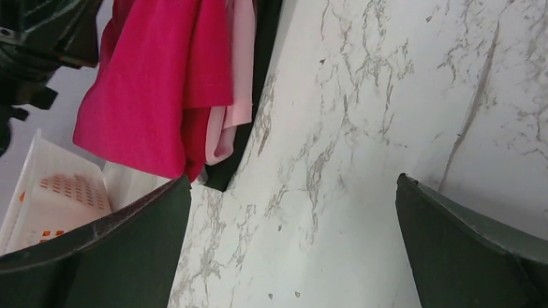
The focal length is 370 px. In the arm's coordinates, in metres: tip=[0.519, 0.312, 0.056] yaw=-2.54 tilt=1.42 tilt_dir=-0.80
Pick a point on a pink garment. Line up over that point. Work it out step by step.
Pink garment: at (226, 119)
Where the gripper would land: (358, 205)
Error right in the picture ≈ -0.102 m
Error up in the picture ≈ 0.085 m
Picture right, in the arm's axes = (cos(yaw), sin(yaw)) = (cos(-2.54), sin(-2.54)) = (-0.824, -0.566)
Picture up, in the arm's axes = (-sin(yaw), cos(yaw)) = (0.566, -0.824)
Move = error right × picture right + error up × picture up = -0.102 × (-0.824, -0.566) + 0.085 × (0.566, -0.824) = (0.132, -0.012) m
New position = tip + move = (0.519, 0.312) + (0.132, -0.012) = (0.651, 0.300) m
Distance to move = √(0.132² + (-0.012)²) = 0.133 m
Lined up already (within 0.02 m)? 0.133 ≥ 0.02, so no
